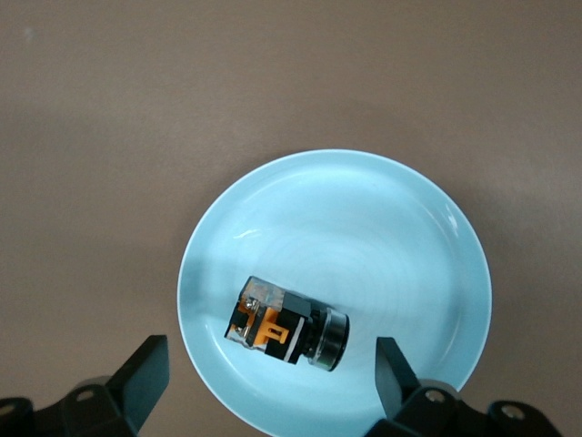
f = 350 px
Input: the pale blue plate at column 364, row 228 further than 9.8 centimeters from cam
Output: Yes.
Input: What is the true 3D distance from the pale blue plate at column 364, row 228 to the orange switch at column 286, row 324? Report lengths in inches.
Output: Estimated: 2.9 inches.
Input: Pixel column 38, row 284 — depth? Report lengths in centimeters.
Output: It's about 23.8 centimeters away.
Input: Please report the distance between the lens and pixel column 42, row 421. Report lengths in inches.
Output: Maybe 4.0 inches.
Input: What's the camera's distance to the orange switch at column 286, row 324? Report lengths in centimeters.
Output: I'd estimate 19.5 centimeters.
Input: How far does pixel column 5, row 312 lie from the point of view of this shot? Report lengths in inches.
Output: Its depth is about 9.5 inches.
